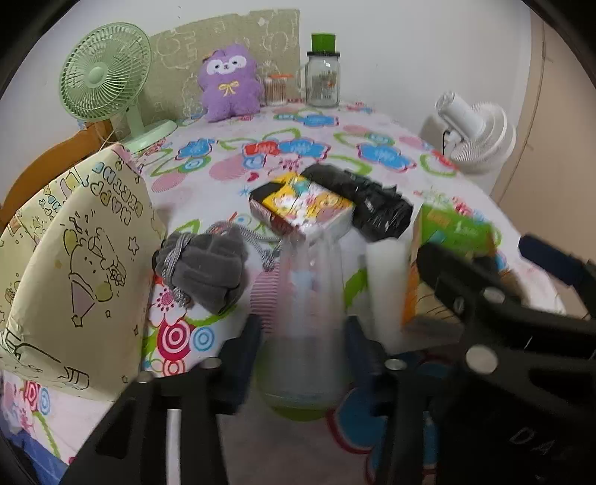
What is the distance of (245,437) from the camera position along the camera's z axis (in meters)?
0.091

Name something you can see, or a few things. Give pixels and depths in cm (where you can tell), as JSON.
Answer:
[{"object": "see-through packet", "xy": [309, 310]}, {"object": "grey drawstring pouch", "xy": [203, 269], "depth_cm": 12.4}, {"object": "cream cushion", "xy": [75, 269]}, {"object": "yellow cartoon-printed tissue pack", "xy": [302, 205], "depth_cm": 16.6}]

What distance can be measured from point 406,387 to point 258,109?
525mm

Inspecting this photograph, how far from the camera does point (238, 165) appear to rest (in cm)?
25.9

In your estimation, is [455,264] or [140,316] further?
[140,316]

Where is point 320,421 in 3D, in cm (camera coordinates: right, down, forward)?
(1.0, 8.3, 9.8)

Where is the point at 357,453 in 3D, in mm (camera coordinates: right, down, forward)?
(30, 99, 84)

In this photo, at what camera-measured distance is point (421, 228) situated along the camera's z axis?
0.378 feet

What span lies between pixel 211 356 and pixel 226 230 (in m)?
0.082

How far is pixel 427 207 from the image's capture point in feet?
0.393

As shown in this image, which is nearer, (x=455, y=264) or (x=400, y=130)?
(x=455, y=264)

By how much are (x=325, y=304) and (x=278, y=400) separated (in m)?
0.055

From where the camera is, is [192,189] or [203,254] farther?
[192,189]

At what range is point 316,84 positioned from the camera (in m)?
0.390

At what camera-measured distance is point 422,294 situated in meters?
0.098

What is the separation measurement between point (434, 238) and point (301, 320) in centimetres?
8.3

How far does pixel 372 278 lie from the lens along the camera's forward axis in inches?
5.25

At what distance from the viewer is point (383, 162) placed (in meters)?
0.257
